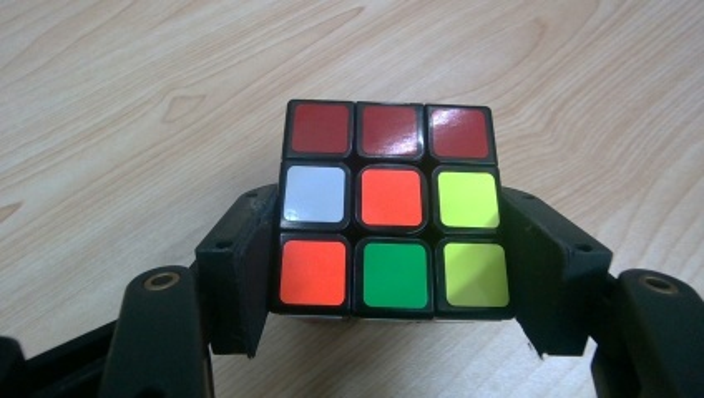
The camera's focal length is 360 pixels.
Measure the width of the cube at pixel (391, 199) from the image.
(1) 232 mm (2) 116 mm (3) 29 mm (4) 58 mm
(4) 58 mm
